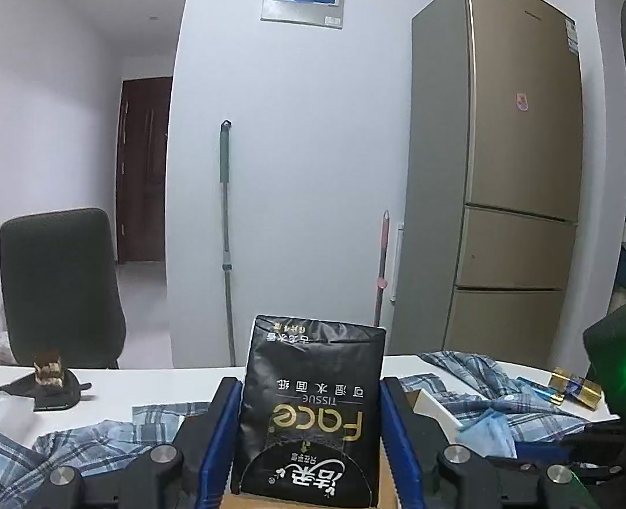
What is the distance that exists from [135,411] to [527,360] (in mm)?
1289

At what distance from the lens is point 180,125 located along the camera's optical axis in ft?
4.044

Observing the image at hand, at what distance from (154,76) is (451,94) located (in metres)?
3.554

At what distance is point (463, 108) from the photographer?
0.955 m

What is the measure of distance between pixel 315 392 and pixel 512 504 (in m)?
0.070

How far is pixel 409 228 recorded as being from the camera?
137.6 cm

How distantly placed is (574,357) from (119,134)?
4401 millimetres

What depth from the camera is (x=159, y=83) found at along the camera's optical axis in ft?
11.129

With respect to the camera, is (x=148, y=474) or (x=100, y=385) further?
(x=100, y=385)

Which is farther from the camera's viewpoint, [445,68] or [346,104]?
[346,104]

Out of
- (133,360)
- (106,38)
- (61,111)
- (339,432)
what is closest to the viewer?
(339,432)

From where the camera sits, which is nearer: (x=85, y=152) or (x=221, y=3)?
(x=221, y=3)

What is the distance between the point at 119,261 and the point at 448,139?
3803 millimetres

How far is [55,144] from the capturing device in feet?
7.102

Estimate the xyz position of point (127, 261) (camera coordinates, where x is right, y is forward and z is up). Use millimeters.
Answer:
(-2152, 3753, -37)

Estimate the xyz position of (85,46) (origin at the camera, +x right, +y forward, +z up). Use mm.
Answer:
(-1976, 2283, 1921)

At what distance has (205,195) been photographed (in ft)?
4.271

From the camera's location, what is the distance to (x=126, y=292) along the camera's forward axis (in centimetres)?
294.6

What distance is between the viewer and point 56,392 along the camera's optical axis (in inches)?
12.35

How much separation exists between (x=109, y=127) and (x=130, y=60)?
878mm

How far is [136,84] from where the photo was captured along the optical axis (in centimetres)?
335.8

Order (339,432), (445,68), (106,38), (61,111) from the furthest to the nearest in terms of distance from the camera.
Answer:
(106,38) → (61,111) → (445,68) → (339,432)

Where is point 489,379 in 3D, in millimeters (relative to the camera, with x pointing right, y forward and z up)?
(238, 414, -161)
